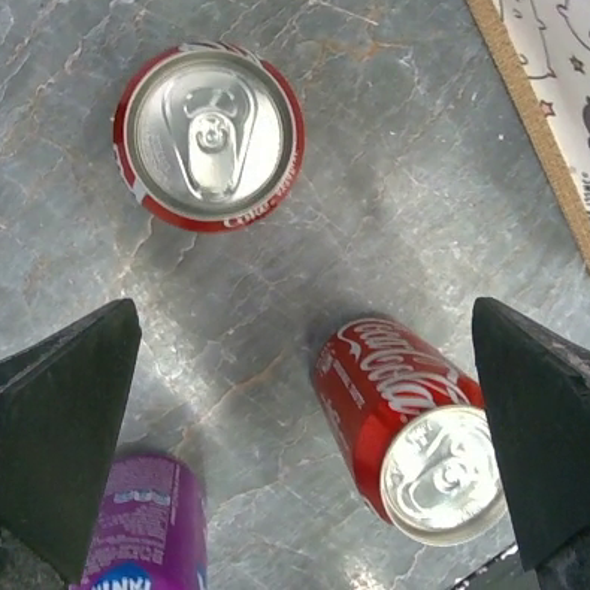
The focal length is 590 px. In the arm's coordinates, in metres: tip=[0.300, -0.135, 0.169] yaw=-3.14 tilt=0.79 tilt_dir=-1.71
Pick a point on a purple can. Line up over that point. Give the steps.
Purple can: pixel (147, 545)
Where the gripper would land: (262, 237)
Error right in the image ≈ -0.052 m
Error up in the image ≈ -0.113 m
Image right, in the arm's axes = (cos(yaw), sin(yaw)) = (cos(-3.14), sin(-3.14)) = (-1.000, -0.002)
Image up, in the arm's axes = (-sin(yaw), cos(yaw)) = (0.002, -1.000)
Move = error right × image right + error up × image up = -0.052 × (-1.000, -0.002) + (-0.113) × (0.002, -1.000) = (0.052, 0.113) m
Goal = tip + move = (0.300, -0.135) + (0.052, 0.113) = (0.352, -0.022) m
Distance to move = √(0.052² + 0.113²) = 0.124 m
Already lined up (within 0.02 m)? 0.124 ≥ 0.02, so no
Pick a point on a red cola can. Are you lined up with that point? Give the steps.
Red cola can: pixel (402, 410)
Where the gripper would land: (262, 237)
Error right in the image ≈ 0.043 m
Error up in the image ≈ -0.053 m
Image right, in the arm's axes = (cos(yaw), sin(yaw)) = (cos(-3.14), sin(-3.14)) = (-1.000, -0.002)
Image up, in the arm's axes = (-sin(yaw), cos(yaw)) = (0.002, -1.000)
Move = error right × image right + error up × image up = 0.043 × (-1.000, -0.002) + (-0.053) × (0.002, -1.000) = (-0.043, 0.053) m
Goal = tip + move = (0.300, -0.135) + (-0.043, 0.053) = (0.257, -0.082) m
Distance to move = √((-0.043)² + 0.053²) = 0.068 m
Lined up (within 0.02 m)? 0.068 ≥ 0.02, so no
